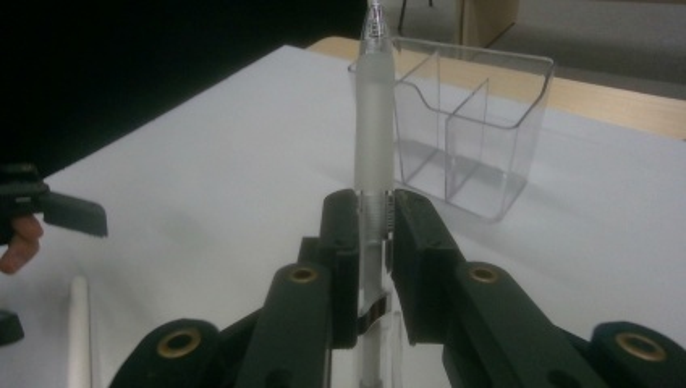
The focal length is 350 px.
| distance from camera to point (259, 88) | 50 cm |
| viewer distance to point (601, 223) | 25 cm |
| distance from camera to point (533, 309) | 6 cm |
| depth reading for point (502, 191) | 24 cm |
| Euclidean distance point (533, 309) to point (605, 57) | 202 cm |
